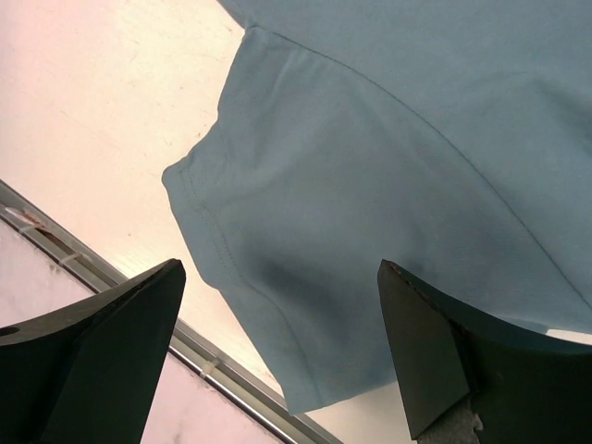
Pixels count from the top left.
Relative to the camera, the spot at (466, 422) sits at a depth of 75 millimetres.
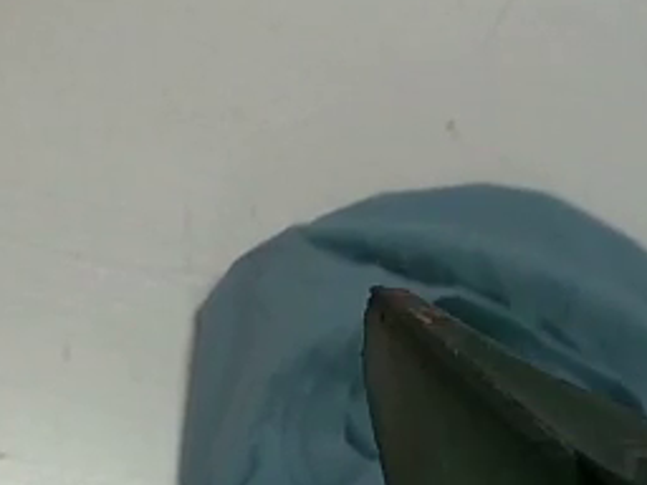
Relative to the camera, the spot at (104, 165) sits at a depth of 457 millimetres.
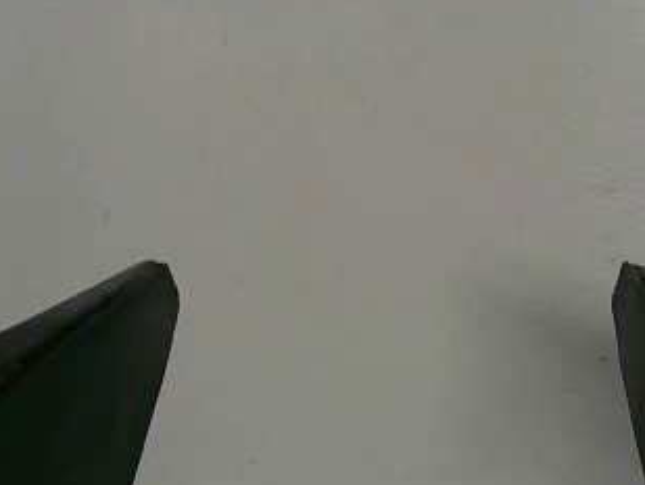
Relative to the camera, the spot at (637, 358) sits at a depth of 133 millimetres.
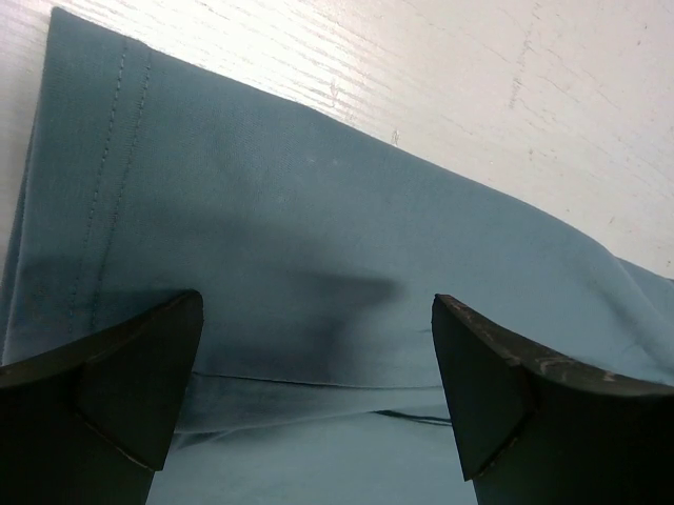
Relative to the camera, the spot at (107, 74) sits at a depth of 116 millimetres.
